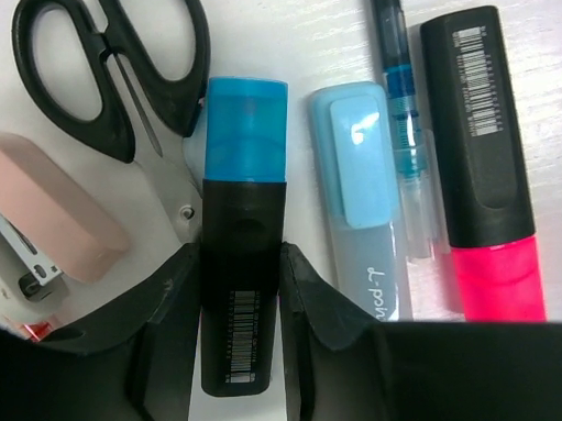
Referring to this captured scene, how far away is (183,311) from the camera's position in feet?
0.33

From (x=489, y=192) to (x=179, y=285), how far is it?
9.7 centimetres

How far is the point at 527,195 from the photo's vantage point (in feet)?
0.45

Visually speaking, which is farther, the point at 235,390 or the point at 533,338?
the point at 235,390

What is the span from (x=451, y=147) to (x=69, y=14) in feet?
0.42

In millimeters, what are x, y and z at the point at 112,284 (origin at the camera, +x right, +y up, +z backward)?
(-62, -27, -154)

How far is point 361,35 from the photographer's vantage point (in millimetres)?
138

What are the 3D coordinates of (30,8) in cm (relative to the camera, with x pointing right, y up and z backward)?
(-8.0, 6.4, -13.0)

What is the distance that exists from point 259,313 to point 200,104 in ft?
0.23

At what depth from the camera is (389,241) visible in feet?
0.46

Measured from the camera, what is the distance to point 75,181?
0.480 ft

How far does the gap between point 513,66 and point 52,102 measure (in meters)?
0.15

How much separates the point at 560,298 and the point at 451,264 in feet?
0.13

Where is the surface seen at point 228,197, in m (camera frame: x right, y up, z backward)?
(-0.016, 0.004, -0.128)

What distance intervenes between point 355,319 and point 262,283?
56 millimetres

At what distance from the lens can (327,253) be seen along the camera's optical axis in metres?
0.15

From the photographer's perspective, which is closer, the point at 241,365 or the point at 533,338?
the point at 533,338

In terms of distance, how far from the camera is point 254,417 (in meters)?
0.16

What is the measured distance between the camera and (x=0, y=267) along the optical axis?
0.13 m

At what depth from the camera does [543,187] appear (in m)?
0.15
